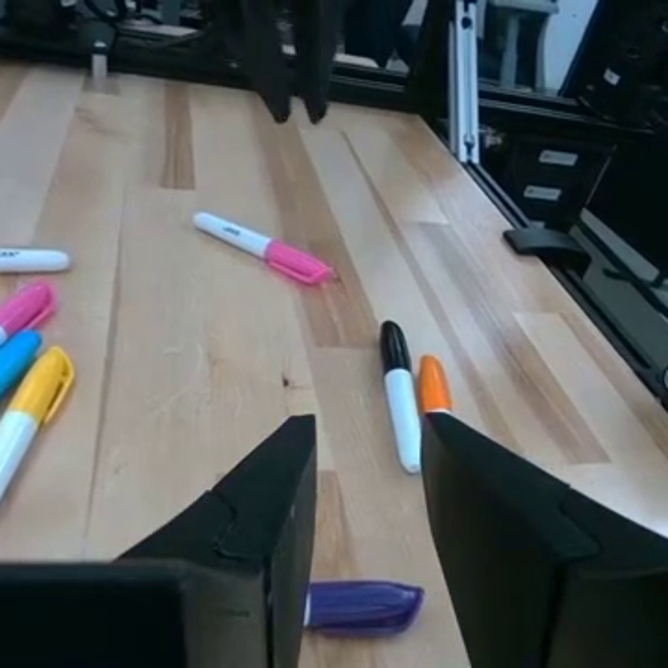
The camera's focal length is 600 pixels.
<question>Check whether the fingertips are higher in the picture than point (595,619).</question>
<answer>yes</answer>
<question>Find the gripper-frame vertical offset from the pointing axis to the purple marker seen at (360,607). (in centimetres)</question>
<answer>down by 8 cm</answer>
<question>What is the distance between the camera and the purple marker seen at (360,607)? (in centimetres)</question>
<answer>18 cm</answer>
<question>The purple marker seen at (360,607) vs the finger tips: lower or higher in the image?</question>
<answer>lower</answer>
